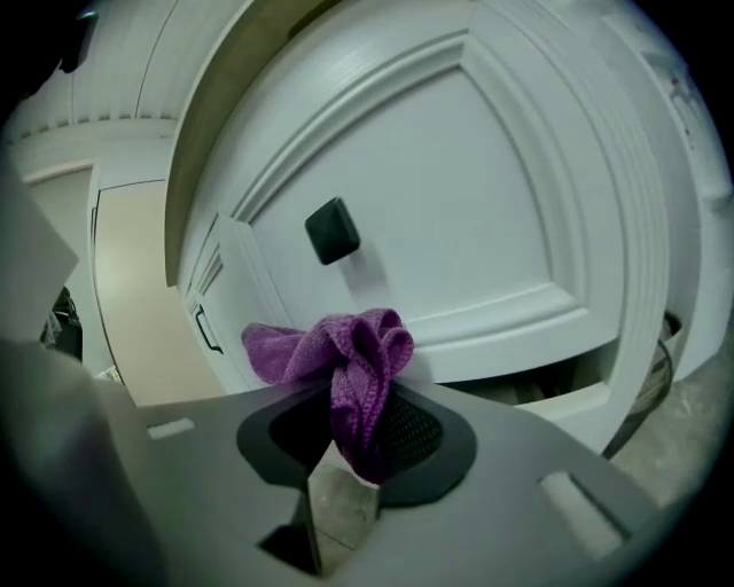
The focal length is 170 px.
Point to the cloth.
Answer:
(344, 355)

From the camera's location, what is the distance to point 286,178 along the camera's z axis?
0.105 m

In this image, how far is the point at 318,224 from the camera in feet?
0.305

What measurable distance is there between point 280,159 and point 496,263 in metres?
0.153

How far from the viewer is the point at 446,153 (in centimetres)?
6.8

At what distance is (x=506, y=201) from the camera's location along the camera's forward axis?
0.063m

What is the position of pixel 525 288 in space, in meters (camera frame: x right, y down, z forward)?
(0.081, -0.001, 0.071)

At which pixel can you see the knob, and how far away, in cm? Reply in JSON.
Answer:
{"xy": [333, 229], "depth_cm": 9.1}

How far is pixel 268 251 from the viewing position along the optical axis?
136 mm

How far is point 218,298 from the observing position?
229mm

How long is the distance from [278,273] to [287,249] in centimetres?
2.6

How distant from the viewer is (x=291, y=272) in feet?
0.430

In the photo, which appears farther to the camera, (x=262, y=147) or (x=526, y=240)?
(x=262, y=147)

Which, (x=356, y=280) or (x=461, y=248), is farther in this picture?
(x=356, y=280)

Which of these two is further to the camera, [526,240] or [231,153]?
[231,153]

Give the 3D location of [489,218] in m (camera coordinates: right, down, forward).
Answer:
(0.059, -0.034, 0.070)

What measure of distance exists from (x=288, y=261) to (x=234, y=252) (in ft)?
0.287

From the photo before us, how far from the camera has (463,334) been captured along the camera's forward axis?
88mm

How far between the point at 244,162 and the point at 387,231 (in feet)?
0.491
